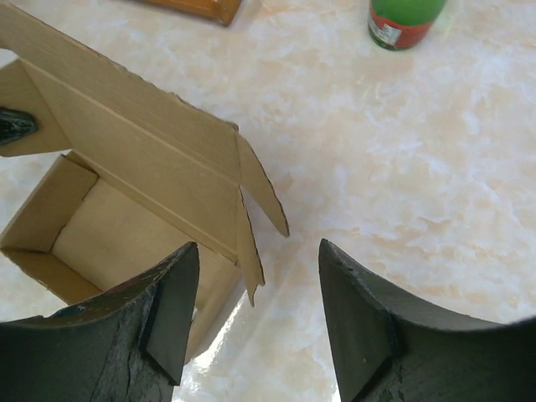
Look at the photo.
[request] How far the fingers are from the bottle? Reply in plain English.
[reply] 26.6 centimetres, roughly.
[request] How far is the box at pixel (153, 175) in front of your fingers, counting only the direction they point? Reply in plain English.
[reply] 8.8 centimetres in the pointing direction.
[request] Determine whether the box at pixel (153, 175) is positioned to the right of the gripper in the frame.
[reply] Nope.
